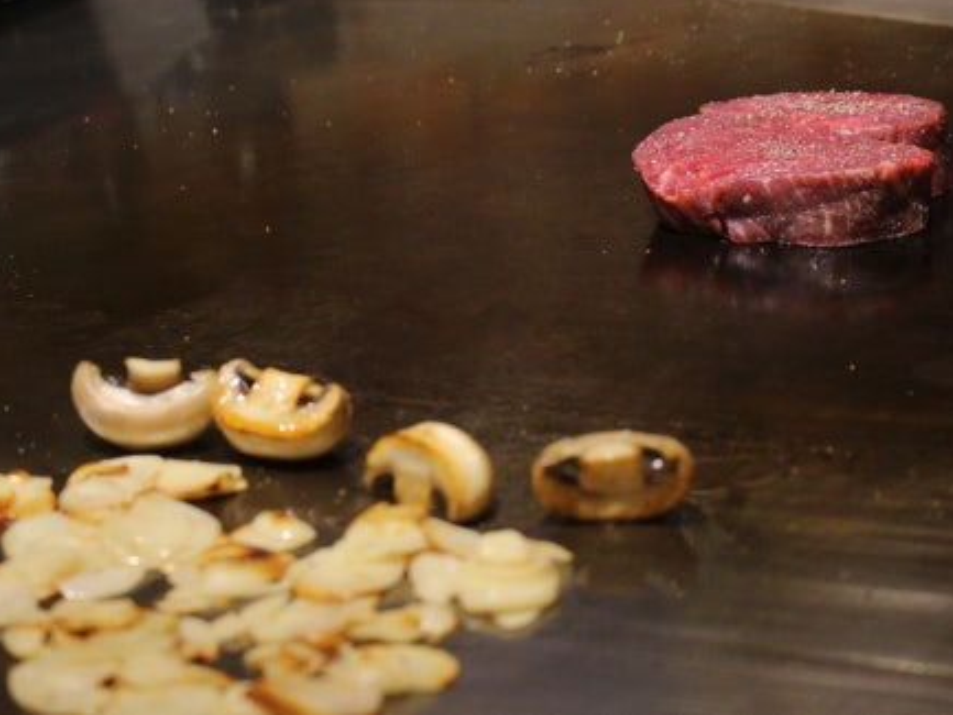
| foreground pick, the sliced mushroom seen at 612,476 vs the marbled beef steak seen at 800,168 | The sliced mushroom. |
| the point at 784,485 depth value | 96 centimeters. |
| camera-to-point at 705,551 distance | 93 centimeters. |
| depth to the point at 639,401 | 101 centimeters. |
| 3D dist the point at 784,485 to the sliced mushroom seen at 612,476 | 6 centimeters. |
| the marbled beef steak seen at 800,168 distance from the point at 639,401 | 14 centimeters. |
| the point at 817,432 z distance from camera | 99 centimeters. |
